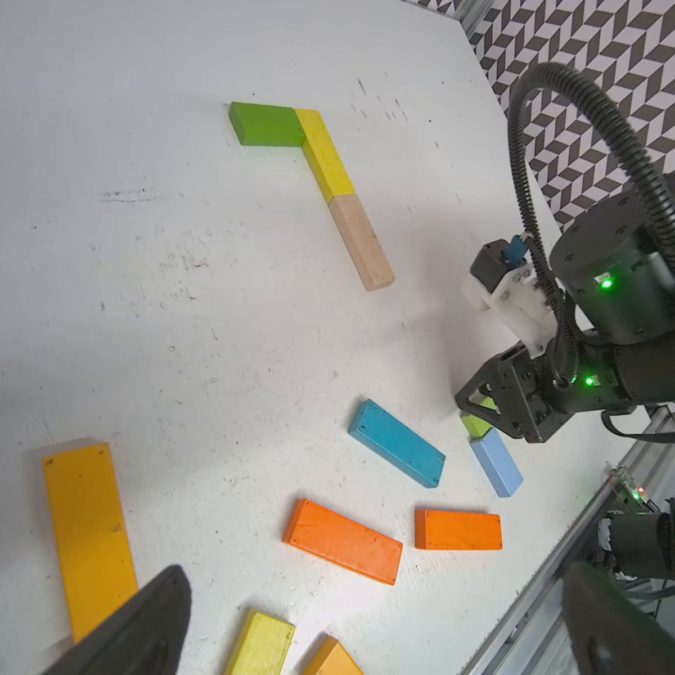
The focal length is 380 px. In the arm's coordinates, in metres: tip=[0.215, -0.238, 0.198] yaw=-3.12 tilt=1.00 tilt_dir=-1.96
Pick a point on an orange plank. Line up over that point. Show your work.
Orange plank: pixel (322, 532)
Going straight down, the gripper lands at: (208, 552)
Gap right in the image ≈ 0.072 m
Gap up in the image ≈ 0.010 m
Image right, in the arm's axes = (cos(yaw), sin(yaw)) = (cos(-3.12), sin(-3.12)) = (-1.000, -0.022)
Image up, in the arm's axes = (-sin(yaw), cos(yaw)) = (0.022, -1.000)
Move = gap right × image right + gap up × image up = 0.072 × (-1.000, -0.022) + 0.010 × (0.022, -1.000) = (-0.072, -0.012) m
New position = tip + move = (0.215, -0.238) + (-0.072, -0.012) = (0.143, -0.250) m
Length of the move = √((-0.072)² + (-0.012)²) = 0.073 m
Lined up before moving (within 0.02 m)? 0.073 ≥ 0.02, so no
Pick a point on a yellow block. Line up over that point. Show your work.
Yellow block: pixel (81, 479)
Going straight down, the gripper lands at: (208, 552)
Gap right in the image ≈ -0.073 m
Gap up in the image ≈ 0.036 m
Image right, in the arm's axes = (cos(yaw), sin(yaw)) = (cos(-3.12), sin(-3.12)) = (-1.000, -0.022)
Image up, in the arm's axes = (-sin(yaw), cos(yaw)) = (0.022, -1.000)
Move = gap right × image right + gap up × image up = -0.073 × (-1.000, -0.022) + 0.036 × (0.022, -1.000) = (0.074, -0.034) m
New position = tip + move = (0.215, -0.238) + (0.074, -0.034) = (0.289, -0.272) m
Length of the move = √(0.074² + (-0.034)²) = 0.081 m
Lined up before moving (within 0.02 m)? 0.081 ≥ 0.02, so no
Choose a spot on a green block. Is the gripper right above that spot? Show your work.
Green block: pixel (265, 125)
Going straight down, the gripper lands at: (208, 552)
Gap right in the image ≈ -0.003 m
Gap up in the image ≈ 0.329 m
Image right, in the arm's axes = (cos(yaw), sin(yaw)) = (cos(-3.12), sin(-3.12)) = (-1.000, -0.022)
Image up, in the arm's axes = (-sin(yaw), cos(yaw)) = (0.022, -1.000)
Move = gap right × image right + gap up × image up = -0.003 × (-1.000, -0.022) + 0.329 × (0.022, -1.000) = (0.010, -0.329) m
New position = tip + move = (0.215, -0.238) + (0.010, -0.329) = (0.225, -0.567) m
Length of the move = √(0.010² + (-0.329)²) = 0.329 m
Lined up (within 0.02 m)? 0.329 ≥ 0.02, so no
